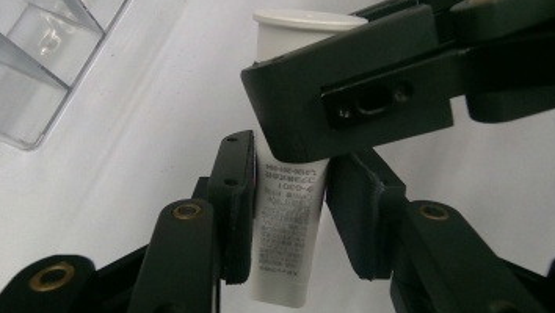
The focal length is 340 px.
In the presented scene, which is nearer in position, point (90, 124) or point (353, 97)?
point (353, 97)

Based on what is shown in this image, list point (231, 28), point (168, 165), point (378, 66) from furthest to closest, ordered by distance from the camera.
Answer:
point (231, 28) → point (168, 165) → point (378, 66)

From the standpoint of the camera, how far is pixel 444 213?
0.07 metres

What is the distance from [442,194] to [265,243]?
0.473 ft

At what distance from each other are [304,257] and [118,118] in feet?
0.52

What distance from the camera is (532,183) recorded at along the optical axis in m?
0.20

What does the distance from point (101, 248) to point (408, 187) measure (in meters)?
0.17

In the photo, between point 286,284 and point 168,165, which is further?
point 168,165

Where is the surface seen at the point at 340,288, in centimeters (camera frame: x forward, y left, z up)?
(18.2, -3.4, -7.1)

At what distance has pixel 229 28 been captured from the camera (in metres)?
0.21

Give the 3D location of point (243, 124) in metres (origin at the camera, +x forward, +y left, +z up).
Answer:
(0.201, 0.020, 0.019)

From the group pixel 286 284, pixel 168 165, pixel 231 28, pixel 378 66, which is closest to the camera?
pixel 378 66

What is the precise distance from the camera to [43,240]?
0.18 metres

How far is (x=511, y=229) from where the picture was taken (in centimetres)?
19.2

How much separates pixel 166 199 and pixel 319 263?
9.1 centimetres

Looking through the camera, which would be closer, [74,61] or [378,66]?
[378,66]

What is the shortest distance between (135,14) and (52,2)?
55 mm

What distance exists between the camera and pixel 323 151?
0.242 ft

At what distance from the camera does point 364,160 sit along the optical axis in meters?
0.08

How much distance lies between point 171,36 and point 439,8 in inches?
6.54

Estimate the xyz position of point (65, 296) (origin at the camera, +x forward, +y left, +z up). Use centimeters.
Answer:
(5.3, 3.4, -2.2)

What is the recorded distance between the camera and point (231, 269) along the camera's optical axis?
7.7 cm

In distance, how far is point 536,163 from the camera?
0.20 metres
